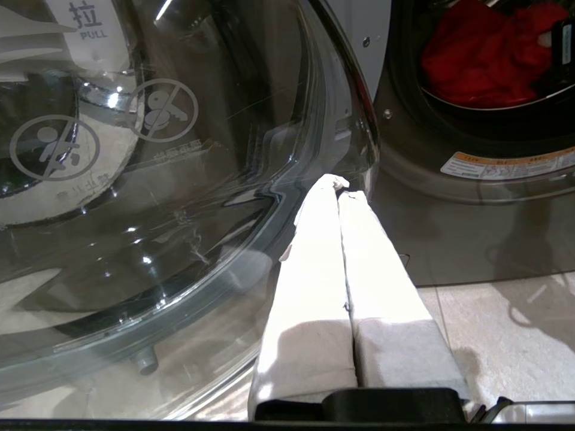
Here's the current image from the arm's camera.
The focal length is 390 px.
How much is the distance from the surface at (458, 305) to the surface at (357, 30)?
63.7 centimetres

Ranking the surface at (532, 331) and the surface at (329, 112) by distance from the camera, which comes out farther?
The surface at (532, 331) is further.

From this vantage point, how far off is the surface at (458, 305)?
That's 77.0 centimetres.

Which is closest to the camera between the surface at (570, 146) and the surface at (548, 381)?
The surface at (570, 146) is closer to the camera.

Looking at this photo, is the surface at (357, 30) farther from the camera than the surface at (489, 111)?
No

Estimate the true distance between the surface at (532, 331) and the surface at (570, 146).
The distance is about 38.0 centimetres.

